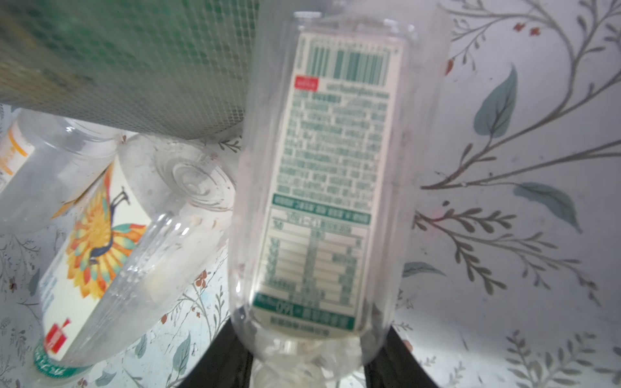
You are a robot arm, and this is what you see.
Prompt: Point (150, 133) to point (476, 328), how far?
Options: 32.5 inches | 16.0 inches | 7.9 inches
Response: 7.9 inches

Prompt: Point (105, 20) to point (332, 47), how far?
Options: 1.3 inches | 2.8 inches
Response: 2.8 inches

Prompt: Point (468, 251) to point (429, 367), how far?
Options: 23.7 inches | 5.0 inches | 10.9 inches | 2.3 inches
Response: 2.3 inches

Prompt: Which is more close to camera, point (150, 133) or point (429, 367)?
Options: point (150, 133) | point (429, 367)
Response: point (429, 367)

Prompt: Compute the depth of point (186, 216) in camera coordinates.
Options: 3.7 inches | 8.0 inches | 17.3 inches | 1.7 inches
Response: 3.7 inches

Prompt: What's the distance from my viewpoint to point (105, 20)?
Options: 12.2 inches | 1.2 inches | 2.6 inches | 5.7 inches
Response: 2.6 inches

